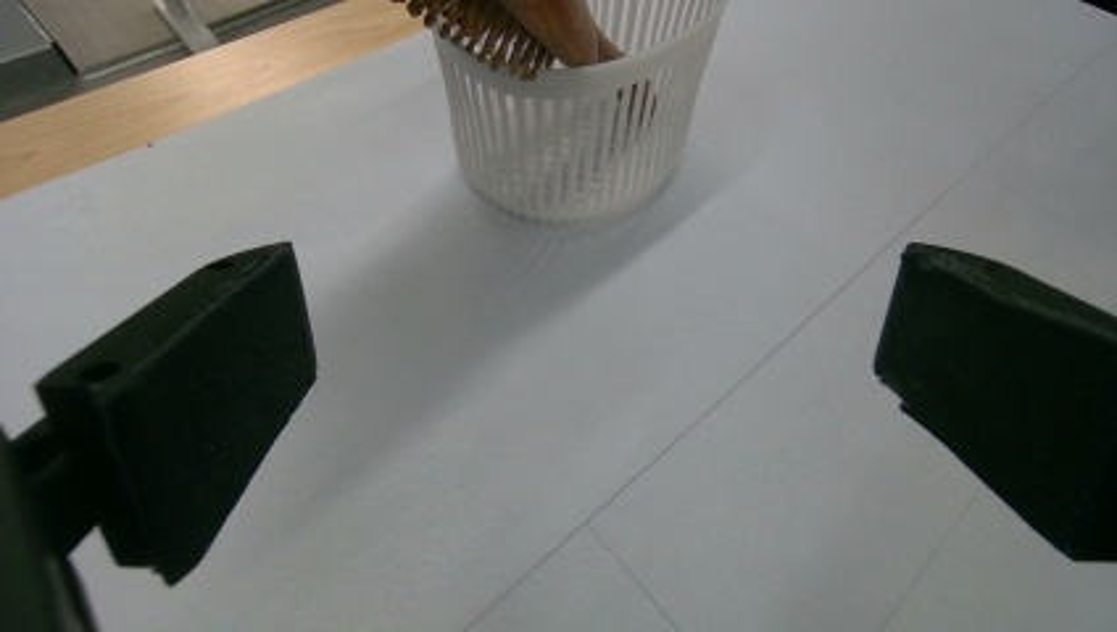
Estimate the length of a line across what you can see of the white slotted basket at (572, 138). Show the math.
Real size: about 11.5 cm
Opposite edges: (454, 137), (697, 90)
Size in pixels = sqrt((697 - 454)^2 + (137 - 90)^2) = 248 px
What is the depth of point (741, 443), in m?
0.231
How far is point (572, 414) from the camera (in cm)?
23.5
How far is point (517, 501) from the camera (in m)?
0.215
